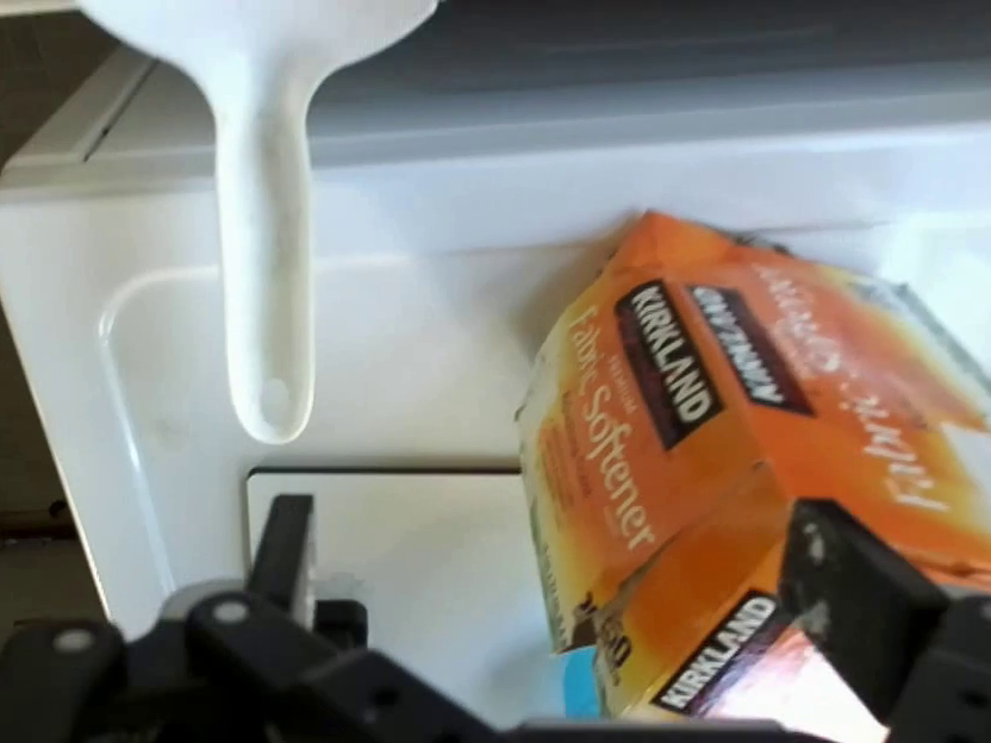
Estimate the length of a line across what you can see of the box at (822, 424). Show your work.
Real span ≈ 16.9 cm
Edge pixels: (529, 502), (990, 380)
Span in pixels = √((990 − 529)² + (502 − 380)²) = 477 px
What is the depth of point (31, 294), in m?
0.37
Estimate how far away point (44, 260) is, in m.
0.36
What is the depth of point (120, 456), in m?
0.42
